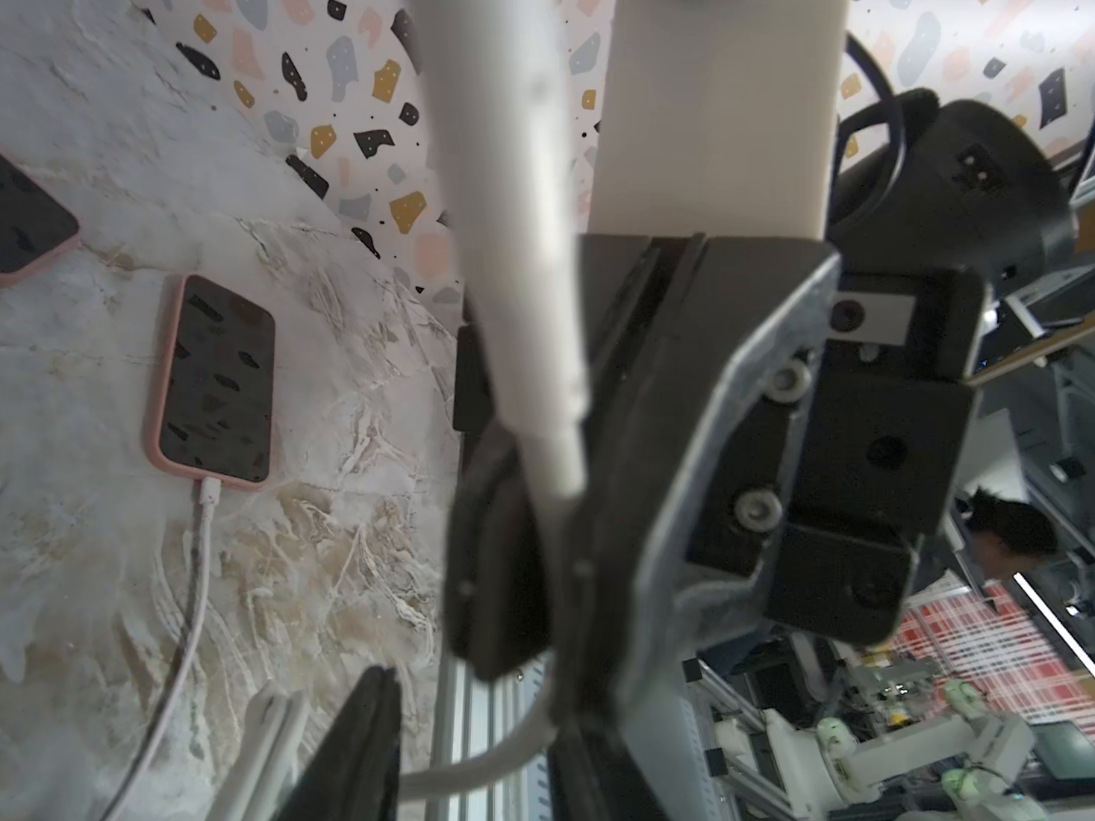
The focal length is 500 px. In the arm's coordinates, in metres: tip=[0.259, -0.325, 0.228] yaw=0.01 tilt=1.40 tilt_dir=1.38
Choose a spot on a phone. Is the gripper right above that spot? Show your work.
Phone: at (211, 416)
Going straight down, the gripper lands: below the image
Error right in the image ≈ -0.025 m
Error up in the image ≈ 0.200 m
Image right, in the arm's axes = (cos(yaw), sin(yaw)) = (cos(0.01), sin(0.01)) = (1.000, 0.010)
Image up, in the arm's axes = (-sin(yaw), cos(yaw)) = (-0.010, 1.000)
Move = error right × image right + error up × image up = -0.025 × (1.000, 0.010) + 0.200 × (-0.010, 1.000) = (-0.027, 0.200) m
New position = tip + move = (0.259, -0.325) + (-0.027, 0.200) = (0.232, -0.125) m
Length of the move = √((-0.027)² + 0.200²) = 0.202 m
Lined up (within 0.02 m)? 0.202 ≥ 0.02, so no
